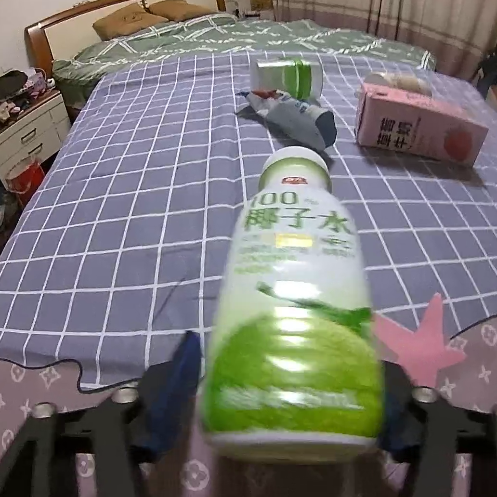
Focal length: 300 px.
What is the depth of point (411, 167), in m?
0.220
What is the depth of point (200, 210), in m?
0.180
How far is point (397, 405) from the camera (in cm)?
6.9
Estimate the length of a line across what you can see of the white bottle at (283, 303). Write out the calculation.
True size ≈ 4.3 cm
Edge pixels: (218, 301), (370, 307)
Size in pixels = √((370 − 218)² + (307 − 301)²) = 152 px
